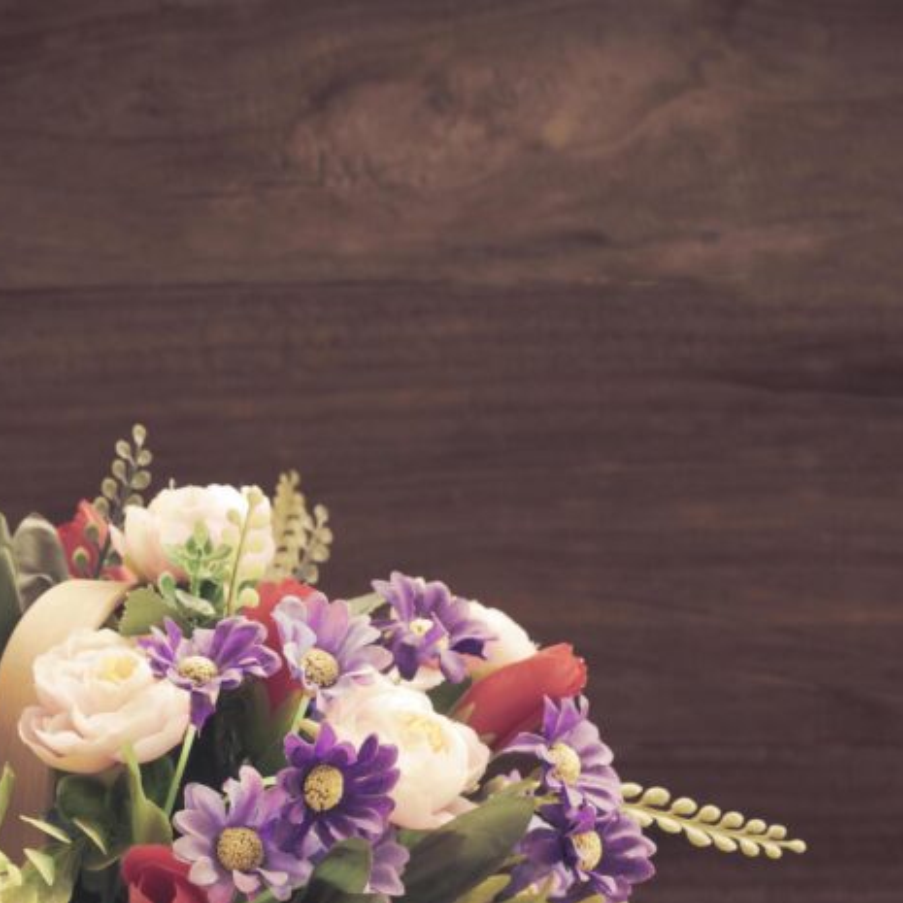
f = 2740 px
**Estimate how far from the lens pixel [529, 818] is. Give it in millimeters.**
Around 811 mm.

**Where along the depth axis is the small purple flower cluster at pixel [292, 820], counting from the camera (millimeters)?**
Around 778 mm.

**Find the distance between the basket handle and the camera. Give it in millimeters.**
Around 808 mm.

